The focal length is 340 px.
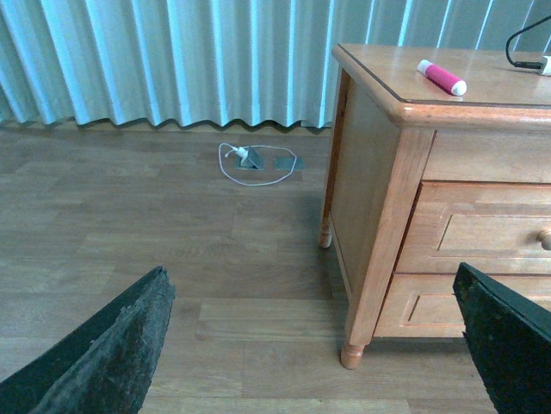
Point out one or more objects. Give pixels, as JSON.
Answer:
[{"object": "white cord", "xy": [243, 153]}]

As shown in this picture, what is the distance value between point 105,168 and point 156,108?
409 mm

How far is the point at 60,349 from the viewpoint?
66mm

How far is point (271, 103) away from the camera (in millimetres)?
1528

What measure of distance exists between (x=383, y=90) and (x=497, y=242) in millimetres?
260

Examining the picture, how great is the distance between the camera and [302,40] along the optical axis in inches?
54.27

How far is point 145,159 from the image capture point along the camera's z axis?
1.324 m

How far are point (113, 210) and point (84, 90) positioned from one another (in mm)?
734

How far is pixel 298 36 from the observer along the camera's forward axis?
53.95 inches

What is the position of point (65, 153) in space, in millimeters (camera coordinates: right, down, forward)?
(-814, -226, 1324)

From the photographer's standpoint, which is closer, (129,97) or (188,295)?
(188,295)

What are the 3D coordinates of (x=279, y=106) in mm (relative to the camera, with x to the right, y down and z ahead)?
(19, -467, 1521)

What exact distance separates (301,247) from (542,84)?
0.628m

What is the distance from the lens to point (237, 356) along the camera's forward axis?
660 millimetres

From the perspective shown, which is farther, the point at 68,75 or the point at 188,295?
the point at 68,75

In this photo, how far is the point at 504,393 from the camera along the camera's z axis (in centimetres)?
8.0

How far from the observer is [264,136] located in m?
1.559

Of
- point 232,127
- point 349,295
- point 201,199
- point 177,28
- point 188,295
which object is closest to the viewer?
point 349,295
